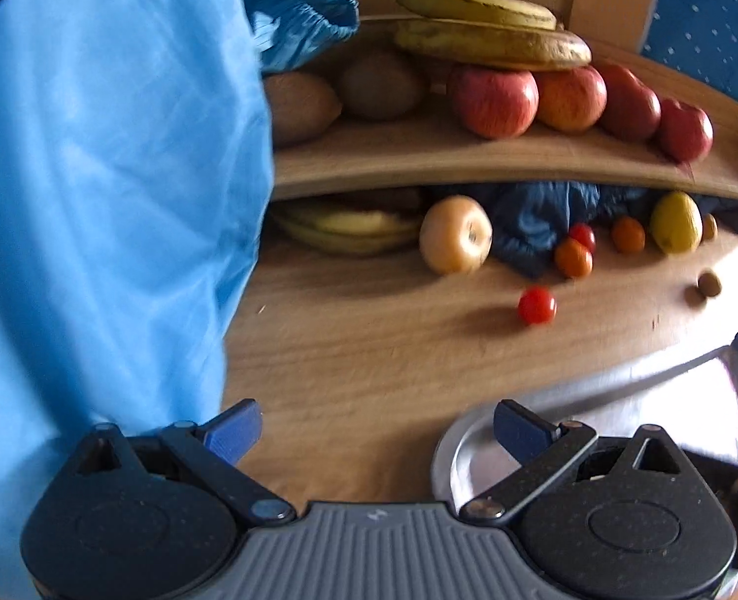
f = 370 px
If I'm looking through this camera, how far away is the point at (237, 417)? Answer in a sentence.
The z-distance from the camera to the point at (237, 417) is 11.5 centimeters.
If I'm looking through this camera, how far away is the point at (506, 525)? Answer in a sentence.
The z-distance from the camera to the point at (506, 525) is 5.3 centimeters.
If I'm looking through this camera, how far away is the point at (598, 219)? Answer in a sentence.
The z-distance from the camera to the point at (598, 219) is 26.1 centimeters.
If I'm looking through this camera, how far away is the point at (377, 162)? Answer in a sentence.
The z-distance from the camera to the point at (377, 162) is 20.8 centimeters.
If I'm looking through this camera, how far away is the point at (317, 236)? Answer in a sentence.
The z-distance from the camera to the point at (317, 236) is 24.0 centimeters.
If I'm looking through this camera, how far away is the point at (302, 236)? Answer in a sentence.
The z-distance from the camera to the point at (302, 236) is 24.5 centimeters.
